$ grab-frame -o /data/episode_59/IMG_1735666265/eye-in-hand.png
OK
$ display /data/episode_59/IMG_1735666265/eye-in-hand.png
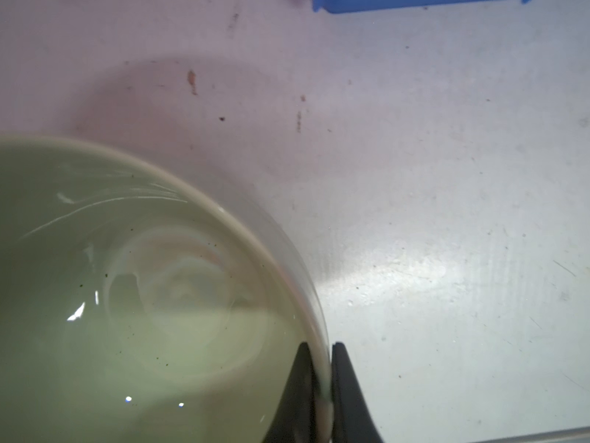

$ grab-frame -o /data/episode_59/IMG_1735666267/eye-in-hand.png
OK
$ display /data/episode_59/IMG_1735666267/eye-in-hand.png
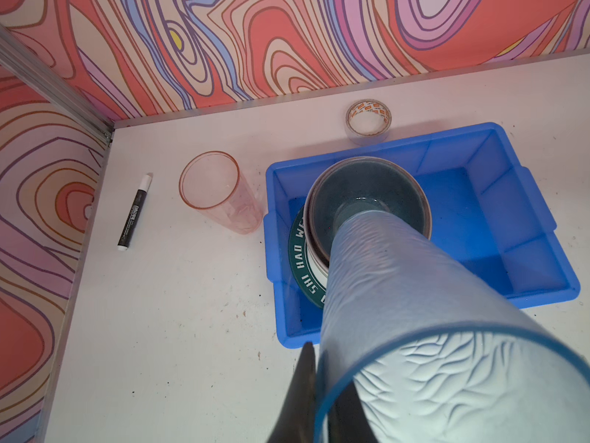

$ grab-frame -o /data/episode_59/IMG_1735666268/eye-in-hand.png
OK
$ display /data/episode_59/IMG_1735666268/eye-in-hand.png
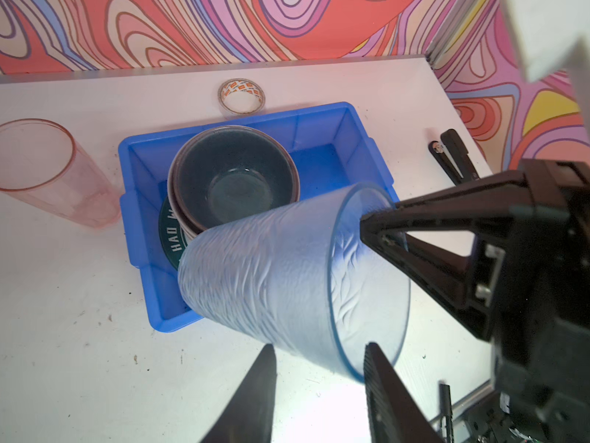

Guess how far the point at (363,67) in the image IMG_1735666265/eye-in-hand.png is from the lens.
About 4.9 inches.
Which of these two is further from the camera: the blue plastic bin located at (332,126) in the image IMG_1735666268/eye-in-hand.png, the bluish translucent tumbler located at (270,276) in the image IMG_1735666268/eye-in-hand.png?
The blue plastic bin.
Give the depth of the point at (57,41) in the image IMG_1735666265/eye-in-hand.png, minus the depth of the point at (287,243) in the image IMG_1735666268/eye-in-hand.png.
1.0 inches.
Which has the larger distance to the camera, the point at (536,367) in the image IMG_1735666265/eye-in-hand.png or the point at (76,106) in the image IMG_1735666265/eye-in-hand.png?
The point at (536,367) in the image IMG_1735666265/eye-in-hand.png.
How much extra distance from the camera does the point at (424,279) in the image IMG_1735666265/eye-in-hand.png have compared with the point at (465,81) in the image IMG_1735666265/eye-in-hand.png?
About 0.9 inches.
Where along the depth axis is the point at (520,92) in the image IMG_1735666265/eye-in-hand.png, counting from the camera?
About 4.8 inches.
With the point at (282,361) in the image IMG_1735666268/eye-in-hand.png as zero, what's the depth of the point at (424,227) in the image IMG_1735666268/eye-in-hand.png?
About -10.2 inches.
